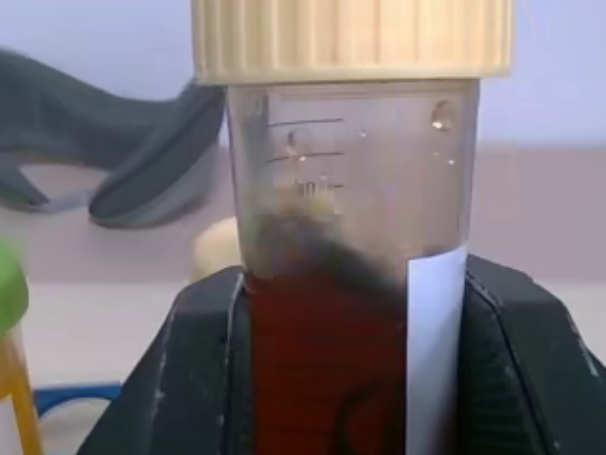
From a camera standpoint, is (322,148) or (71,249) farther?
(71,249)

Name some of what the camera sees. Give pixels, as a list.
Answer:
- dark-red tube (346, 362)

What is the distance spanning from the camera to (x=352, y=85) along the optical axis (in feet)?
0.236

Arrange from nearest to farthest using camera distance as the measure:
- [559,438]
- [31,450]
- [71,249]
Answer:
[559,438]
[31,450]
[71,249]

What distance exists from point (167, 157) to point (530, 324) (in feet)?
1.262

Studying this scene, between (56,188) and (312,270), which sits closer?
(312,270)

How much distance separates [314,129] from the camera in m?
0.074

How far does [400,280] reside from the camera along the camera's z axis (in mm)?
76

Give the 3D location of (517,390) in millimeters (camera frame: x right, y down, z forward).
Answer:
(19, 14, 66)

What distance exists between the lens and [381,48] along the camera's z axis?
0.070 metres

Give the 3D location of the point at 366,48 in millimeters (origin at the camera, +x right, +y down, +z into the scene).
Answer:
(6, -16, 70)

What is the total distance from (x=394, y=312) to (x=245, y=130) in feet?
0.079

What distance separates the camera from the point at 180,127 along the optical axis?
44.3 centimetres

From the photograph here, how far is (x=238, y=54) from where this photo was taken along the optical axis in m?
0.074

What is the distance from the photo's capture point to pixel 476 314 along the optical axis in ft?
0.255

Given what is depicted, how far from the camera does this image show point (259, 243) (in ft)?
0.263
